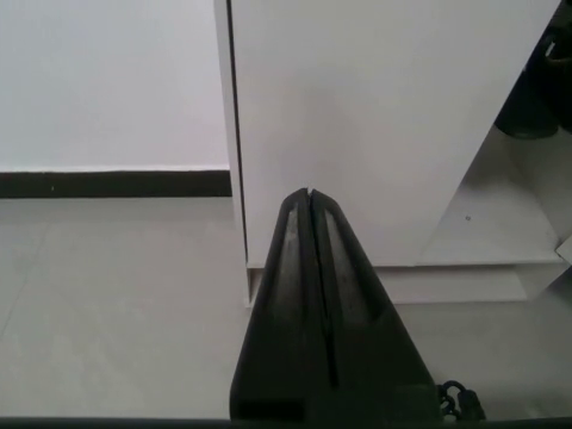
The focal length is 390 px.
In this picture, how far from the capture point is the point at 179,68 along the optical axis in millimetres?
604

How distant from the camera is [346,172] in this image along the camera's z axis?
16.85 inches

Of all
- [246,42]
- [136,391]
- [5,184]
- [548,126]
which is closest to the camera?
[246,42]

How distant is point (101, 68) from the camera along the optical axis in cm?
59.5

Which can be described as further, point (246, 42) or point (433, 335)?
point (433, 335)

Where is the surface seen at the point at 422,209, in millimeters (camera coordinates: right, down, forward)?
(167, -7, 483)

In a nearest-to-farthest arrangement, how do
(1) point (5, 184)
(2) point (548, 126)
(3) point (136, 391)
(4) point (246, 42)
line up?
(4) point (246, 42)
(2) point (548, 126)
(3) point (136, 391)
(1) point (5, 184)

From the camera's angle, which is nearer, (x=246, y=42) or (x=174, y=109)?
(x=246, y=42)

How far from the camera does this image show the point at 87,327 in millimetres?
639

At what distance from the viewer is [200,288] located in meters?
0.69

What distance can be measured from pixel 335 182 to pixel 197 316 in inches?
14.69

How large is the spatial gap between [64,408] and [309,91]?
0.57 meters

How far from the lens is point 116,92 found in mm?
627

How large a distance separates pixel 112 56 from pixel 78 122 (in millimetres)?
149

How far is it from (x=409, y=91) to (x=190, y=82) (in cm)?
39.0

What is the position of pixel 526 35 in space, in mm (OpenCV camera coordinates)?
(196, -147, 320)

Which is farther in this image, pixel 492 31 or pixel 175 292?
pixel 175 292

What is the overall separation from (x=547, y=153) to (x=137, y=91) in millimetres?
677

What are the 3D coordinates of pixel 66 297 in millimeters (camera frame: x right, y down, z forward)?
(-389, 146, 666)

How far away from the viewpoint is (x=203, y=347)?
0.64 metres

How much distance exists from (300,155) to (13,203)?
67.9 centimetres

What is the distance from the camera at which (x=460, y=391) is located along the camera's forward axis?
61.9cm

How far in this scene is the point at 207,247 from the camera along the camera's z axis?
0.74 m
